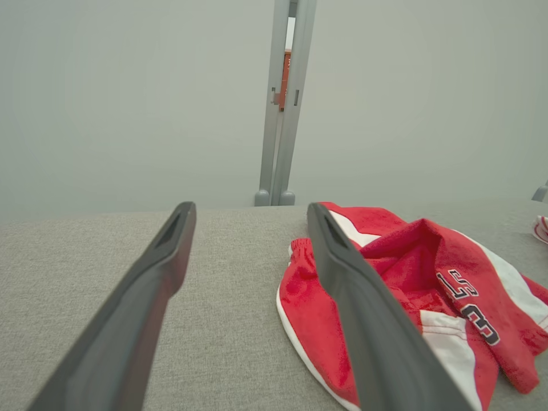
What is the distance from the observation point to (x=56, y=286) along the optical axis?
0.850 ft

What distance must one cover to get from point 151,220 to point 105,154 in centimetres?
34.5

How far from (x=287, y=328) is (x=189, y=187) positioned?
54.3cm

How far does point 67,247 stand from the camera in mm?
313

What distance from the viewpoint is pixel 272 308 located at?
26.9 cm

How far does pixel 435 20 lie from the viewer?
641 millimetres

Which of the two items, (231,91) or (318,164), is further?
(318,164)

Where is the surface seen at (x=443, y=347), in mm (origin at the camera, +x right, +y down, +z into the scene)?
(130, 109, 228)

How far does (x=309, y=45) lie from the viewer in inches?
23.71

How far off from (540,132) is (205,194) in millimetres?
1024

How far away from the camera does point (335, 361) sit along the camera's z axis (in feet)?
0.688

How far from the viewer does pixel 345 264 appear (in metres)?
0.080

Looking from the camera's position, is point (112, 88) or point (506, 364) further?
point (112, 88)

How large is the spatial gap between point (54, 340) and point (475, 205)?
2.125ft

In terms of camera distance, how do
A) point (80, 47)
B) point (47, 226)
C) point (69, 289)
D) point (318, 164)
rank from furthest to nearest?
point (318, 164)
point (80, 47)
point (47, 226)
point (69, 289)

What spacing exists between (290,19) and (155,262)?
0.648 metres

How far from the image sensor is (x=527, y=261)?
391mm

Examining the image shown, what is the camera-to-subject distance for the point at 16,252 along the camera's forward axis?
29.8 cm

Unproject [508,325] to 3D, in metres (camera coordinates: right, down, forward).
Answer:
(0.197, 0.101, 0.251)

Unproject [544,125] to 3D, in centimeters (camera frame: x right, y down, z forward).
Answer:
(81.0, -24.0, 88.5)

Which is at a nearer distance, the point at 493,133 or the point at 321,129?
the point at 321,129

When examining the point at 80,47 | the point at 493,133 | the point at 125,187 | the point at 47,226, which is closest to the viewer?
the point at 47,226

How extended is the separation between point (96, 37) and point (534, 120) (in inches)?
46.04
